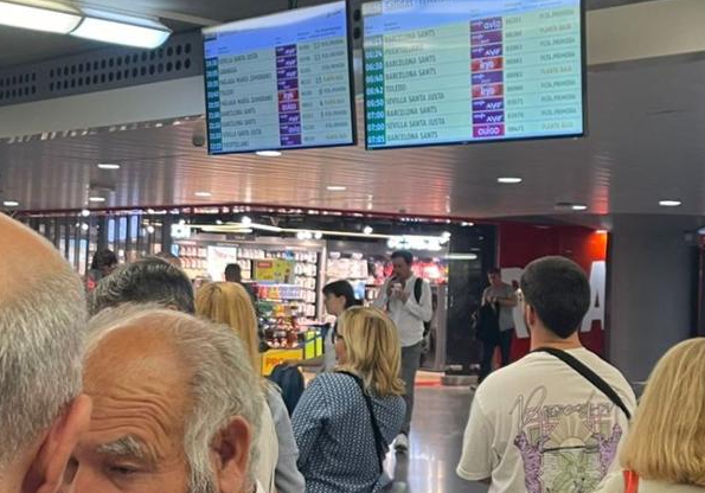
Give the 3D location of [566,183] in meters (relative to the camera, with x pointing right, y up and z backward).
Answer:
(2.11, 0.63, -13.02)

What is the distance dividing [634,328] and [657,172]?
937 centimetres

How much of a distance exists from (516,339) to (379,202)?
16.2ft

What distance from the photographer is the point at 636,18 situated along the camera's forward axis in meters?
5.01

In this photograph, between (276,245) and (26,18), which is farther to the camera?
(276,245)

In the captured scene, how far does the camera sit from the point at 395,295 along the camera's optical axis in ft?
43.9

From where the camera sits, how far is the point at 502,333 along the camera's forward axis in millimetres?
19007

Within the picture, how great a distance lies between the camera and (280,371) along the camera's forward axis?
585 cm

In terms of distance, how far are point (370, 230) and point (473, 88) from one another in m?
15.6

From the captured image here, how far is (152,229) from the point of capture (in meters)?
20.1

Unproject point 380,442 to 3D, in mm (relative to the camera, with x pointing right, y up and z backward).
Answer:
(104, -716, -4854)

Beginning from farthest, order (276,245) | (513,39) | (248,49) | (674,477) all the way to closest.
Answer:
(276,245) → (248,49) → (513,39) → (674,477)

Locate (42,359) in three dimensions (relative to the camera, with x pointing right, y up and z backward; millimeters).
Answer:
(-236, -86, -1005)

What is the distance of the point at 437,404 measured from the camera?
55.3 ft

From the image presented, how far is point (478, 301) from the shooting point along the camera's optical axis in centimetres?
2118

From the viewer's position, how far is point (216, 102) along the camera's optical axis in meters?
6.04

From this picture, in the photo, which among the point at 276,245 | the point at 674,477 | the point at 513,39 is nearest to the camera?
the point at 674,477

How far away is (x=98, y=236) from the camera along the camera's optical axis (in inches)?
829

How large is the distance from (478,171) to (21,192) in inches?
235

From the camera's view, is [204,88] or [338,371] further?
[204,88]

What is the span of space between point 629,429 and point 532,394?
2.90ft

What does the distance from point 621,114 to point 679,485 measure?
488cm

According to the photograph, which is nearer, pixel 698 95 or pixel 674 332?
pixel 698 95
